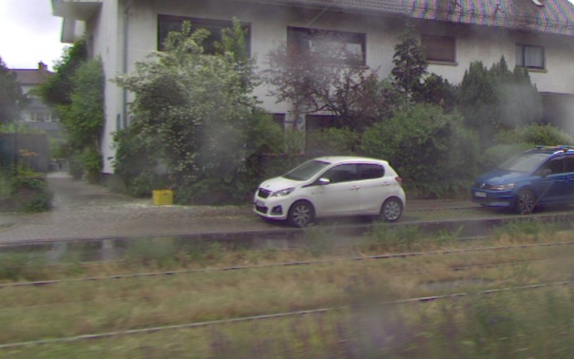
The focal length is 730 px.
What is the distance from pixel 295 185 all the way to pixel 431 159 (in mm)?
7242

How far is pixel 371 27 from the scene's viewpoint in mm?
27095

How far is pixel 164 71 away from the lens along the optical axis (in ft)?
60.1

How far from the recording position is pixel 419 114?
72.7 feet

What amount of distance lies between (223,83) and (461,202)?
7.10m

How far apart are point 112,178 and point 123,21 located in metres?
4.74

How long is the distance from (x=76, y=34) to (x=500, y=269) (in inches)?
981

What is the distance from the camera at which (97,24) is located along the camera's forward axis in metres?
26.4

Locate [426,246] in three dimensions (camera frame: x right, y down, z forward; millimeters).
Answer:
(2104, 975, 10952)

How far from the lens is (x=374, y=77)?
89.1 ft

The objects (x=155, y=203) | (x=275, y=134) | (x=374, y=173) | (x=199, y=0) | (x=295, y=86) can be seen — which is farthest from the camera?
(x=199, y=0)

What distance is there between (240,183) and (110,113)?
628 centimetres

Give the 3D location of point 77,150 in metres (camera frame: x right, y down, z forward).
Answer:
(-7.05, -0.97, 26.28)

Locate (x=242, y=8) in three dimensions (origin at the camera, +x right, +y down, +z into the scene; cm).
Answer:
(-150, -562, 2518)

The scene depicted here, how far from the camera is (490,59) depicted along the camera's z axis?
1044 inches

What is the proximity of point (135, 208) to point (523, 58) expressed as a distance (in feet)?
62.7

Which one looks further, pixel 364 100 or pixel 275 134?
pixel 364 100

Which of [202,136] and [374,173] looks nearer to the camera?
[374,173]

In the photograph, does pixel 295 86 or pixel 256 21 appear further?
pixel 256 21

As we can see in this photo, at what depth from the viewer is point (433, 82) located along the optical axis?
2310 cm

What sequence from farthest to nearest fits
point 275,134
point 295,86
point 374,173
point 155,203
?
point 295,86 → point 275,134 → point 155,203 → point 374,173

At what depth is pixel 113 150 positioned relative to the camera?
75.3 ft

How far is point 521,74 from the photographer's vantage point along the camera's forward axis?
2669 centimetres
